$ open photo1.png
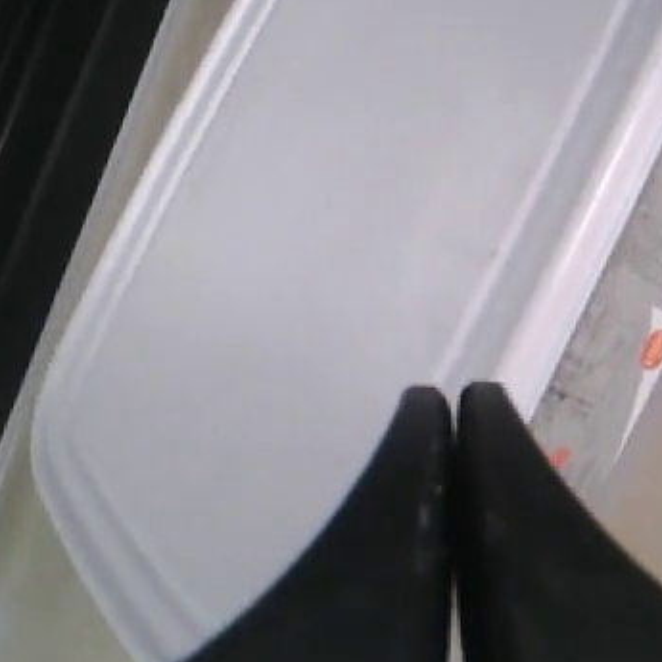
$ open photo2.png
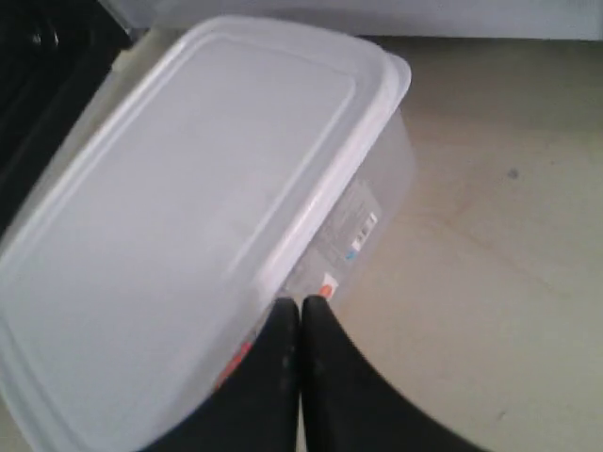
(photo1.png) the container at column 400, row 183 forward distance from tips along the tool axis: 7.7 cm.
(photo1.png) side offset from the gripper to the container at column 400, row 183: Left: 0.9 cm.
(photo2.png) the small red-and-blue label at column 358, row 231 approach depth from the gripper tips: 6.6 cm.
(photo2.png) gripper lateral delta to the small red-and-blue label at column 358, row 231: Right: 2.4 cm.
